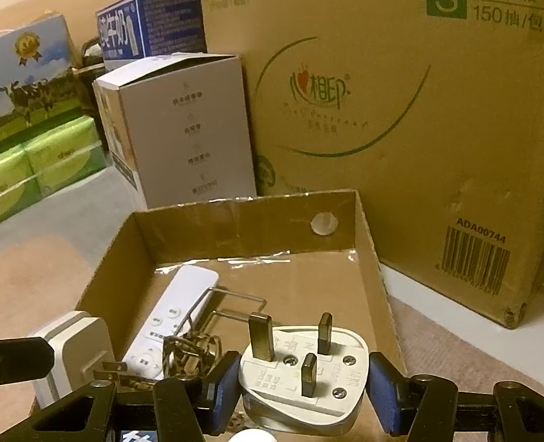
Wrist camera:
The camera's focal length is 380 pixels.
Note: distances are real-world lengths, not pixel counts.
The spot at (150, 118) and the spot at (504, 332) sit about 0.363 metres from each other.
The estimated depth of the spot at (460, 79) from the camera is 0.217 metres.
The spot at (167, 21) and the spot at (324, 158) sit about 0.281 metres from each other.
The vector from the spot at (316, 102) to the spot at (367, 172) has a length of 0.076 metres.
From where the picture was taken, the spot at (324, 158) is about 0.353 metres away.
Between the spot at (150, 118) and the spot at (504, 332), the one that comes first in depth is the spot at (504, 332).
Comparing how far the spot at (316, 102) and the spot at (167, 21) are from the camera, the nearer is the spot at (316, 102).
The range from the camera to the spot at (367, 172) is 0.318 metres.
